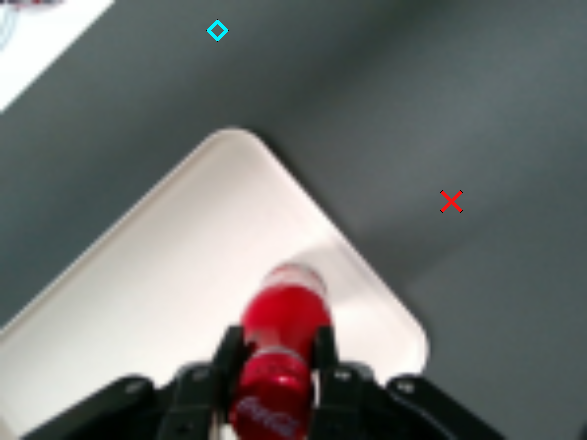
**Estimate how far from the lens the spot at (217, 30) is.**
31.9 cm

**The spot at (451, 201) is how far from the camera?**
29.7 cm

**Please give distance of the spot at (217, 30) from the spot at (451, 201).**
25.1 cm

